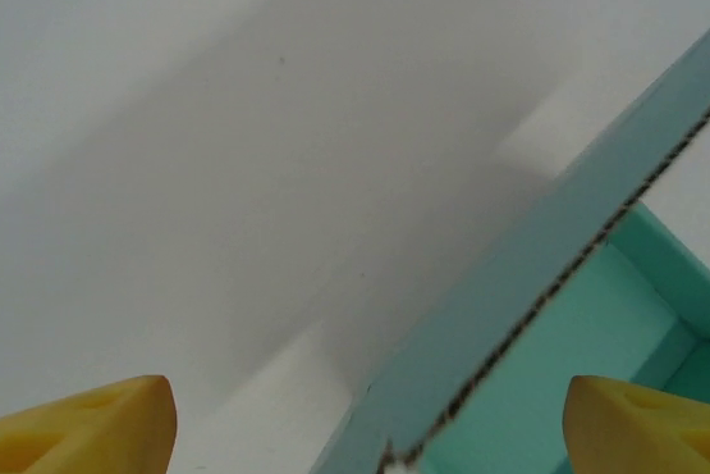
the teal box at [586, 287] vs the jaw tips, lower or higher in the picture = Higher.
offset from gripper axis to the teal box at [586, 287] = Right 4.1 inches, down 2.7 inches.
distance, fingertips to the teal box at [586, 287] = 7.4 inches.
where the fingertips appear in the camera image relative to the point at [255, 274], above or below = Below.
